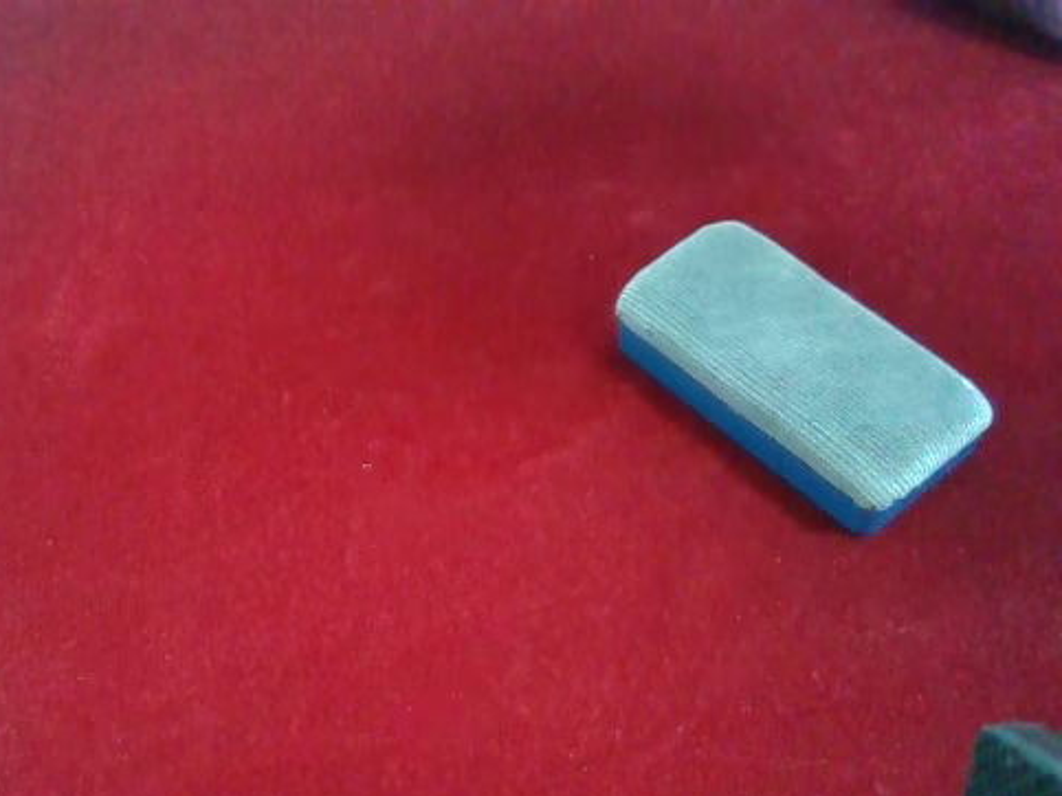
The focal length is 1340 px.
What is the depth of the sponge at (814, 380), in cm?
42.3
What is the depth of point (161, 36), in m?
0.569
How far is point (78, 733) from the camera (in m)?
0.396
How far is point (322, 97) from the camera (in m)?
0.539
